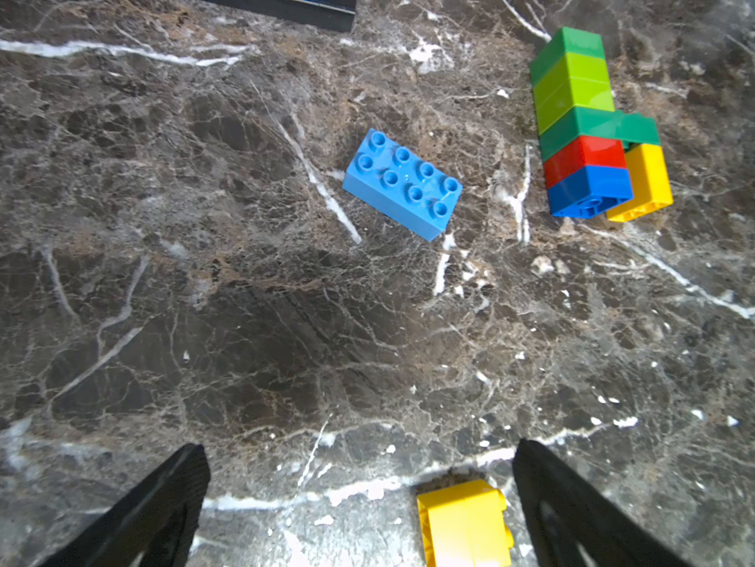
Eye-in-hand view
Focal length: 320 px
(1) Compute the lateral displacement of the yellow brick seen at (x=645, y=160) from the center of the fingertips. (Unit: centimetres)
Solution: right by 18.7 cm
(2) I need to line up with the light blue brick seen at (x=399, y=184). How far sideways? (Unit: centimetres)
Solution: right by 2.5 cm
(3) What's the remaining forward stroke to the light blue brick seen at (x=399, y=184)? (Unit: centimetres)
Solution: about 12.1 cm
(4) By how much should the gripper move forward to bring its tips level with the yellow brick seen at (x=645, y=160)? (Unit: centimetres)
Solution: about 15.2 cm
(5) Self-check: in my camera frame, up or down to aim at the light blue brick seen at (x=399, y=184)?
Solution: up
